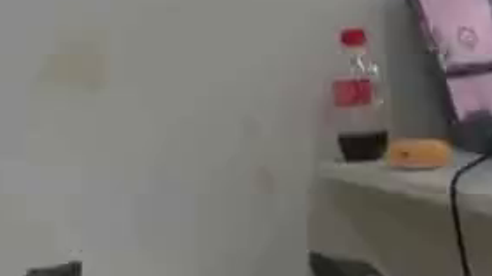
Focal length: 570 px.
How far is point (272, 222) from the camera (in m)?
0.772
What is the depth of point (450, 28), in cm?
77.7
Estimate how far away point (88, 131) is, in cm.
70.3
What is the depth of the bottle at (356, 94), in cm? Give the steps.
Actual size ≈ 6.0 cm
Opposite edges: (333, 97), (382, 92)
Size in the image = √((382 - 333)² + (97 - 92)²) = 49 px
Distance = focal length × actual size / size in the image = 570 × 6.0 / 49 = 69.8 cm
